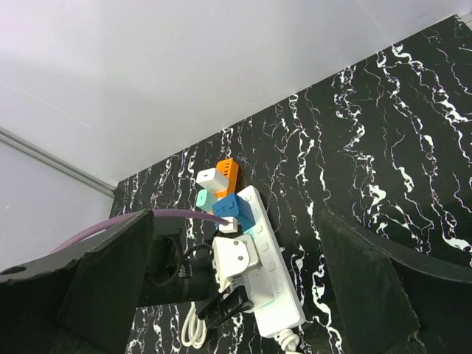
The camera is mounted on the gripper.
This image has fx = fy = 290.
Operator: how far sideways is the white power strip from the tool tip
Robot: Just about 75 millimeters right.
